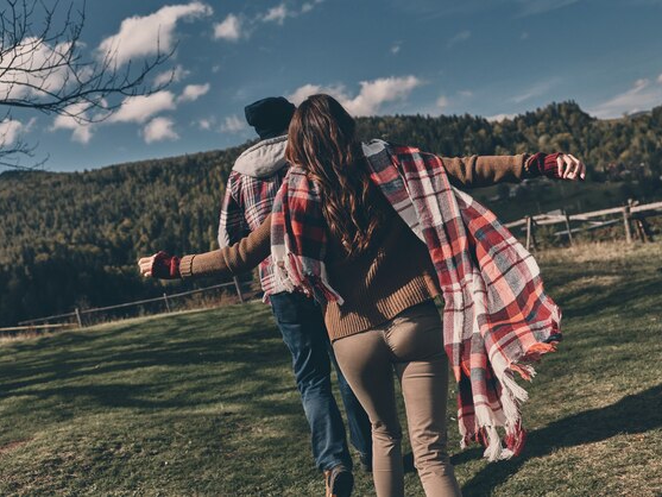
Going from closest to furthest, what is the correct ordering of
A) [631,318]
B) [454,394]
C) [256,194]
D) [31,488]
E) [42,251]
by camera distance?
1. [256,194]
2. [31,488]
3. [454,394]
4. [631,318]
5. [42,251]

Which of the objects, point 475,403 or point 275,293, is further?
point 275,293

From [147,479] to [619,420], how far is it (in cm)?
310

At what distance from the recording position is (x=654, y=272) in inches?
451

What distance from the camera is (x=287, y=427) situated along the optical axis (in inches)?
202

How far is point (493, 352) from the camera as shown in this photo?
7.17 feet

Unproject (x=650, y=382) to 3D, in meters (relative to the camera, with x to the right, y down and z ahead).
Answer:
(2.30, 0.96, 4.37)

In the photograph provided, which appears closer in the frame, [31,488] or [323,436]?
[323,436]

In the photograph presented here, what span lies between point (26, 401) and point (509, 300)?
7705 mm

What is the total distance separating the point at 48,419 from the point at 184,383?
1.94m

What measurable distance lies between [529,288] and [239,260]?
1087 millimetres

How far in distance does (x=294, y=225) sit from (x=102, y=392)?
22.5 feet

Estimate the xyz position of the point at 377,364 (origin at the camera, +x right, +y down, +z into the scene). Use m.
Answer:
(0.17, 0.42, 2.20)

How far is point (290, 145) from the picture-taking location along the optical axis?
217 centimetres

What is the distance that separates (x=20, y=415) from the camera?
7066 mm

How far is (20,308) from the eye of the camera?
59.4 m

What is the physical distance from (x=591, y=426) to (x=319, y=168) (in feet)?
8.93

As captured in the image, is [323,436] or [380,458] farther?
[323,436]

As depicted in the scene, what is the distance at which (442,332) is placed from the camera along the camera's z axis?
2.22 metres

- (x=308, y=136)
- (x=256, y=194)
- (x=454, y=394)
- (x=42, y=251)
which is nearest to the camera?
(x=308, y=136)

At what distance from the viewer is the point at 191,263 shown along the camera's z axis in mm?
2407

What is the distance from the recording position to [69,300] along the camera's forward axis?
61.3 meters

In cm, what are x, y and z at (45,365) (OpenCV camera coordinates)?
(-570, 234, 1215)
